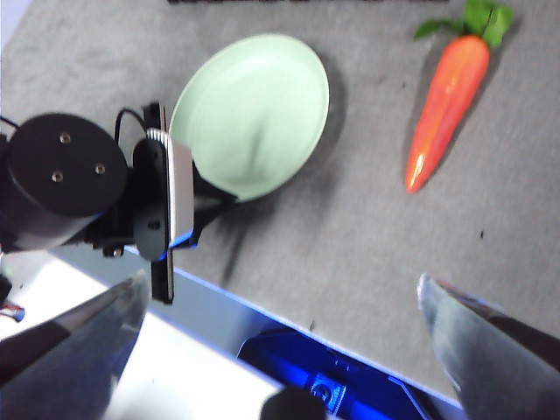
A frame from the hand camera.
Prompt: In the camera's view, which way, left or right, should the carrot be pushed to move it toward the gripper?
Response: Left

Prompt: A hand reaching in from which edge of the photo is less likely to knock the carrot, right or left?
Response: Left

